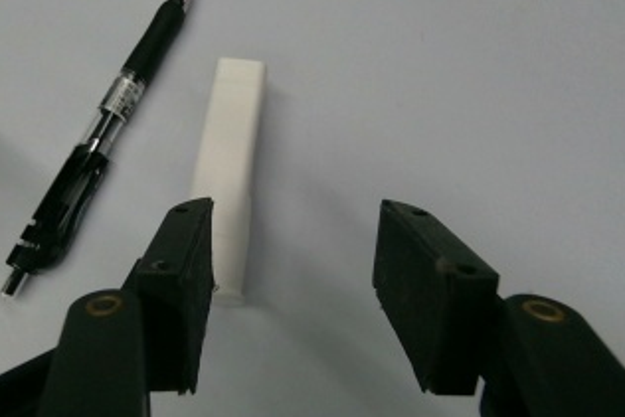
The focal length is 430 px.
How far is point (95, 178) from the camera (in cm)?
16.0
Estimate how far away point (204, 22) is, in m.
0.191
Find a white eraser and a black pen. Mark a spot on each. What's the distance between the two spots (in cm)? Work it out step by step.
White eraser: pixel (230, 125), depth ~ 15.0 cm
Black pen: pixel (42, 248), depth ~ 14.9 cm
Gap across the image ~ 7.8 cm
Depth gap = 15.0 - 14.9 = 0.1 cm
Total distance = sqrt(gap across the image**2 + depth gap**2) = sqrt(7.8**2 + 0.1**2) = 7.8 cm
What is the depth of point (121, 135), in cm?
17.3
